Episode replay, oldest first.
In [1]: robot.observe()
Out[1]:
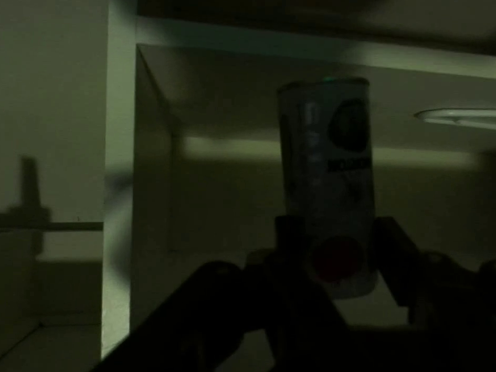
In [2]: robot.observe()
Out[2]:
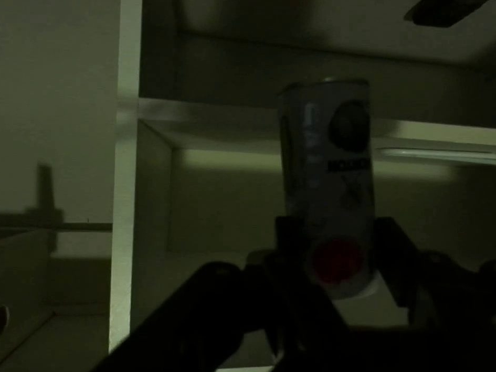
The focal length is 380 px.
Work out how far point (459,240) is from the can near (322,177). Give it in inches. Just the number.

26.5

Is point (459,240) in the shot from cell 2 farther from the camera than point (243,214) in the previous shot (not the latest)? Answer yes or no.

Yes

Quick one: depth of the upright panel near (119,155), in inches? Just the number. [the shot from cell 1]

7.4

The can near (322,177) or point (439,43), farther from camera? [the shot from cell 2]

point (439,43)

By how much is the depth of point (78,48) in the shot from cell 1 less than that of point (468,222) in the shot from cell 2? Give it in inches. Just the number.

5.6

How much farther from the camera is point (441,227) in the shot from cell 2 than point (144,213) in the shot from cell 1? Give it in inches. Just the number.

18.1

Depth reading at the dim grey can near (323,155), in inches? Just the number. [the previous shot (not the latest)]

6.1

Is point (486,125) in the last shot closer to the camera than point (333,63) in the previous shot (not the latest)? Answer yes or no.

No

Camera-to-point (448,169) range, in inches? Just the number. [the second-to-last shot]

24.7

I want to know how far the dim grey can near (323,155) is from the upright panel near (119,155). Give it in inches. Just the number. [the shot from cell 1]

3.9

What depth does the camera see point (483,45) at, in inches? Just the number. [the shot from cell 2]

22.3

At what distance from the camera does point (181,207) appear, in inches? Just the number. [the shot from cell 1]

22.3

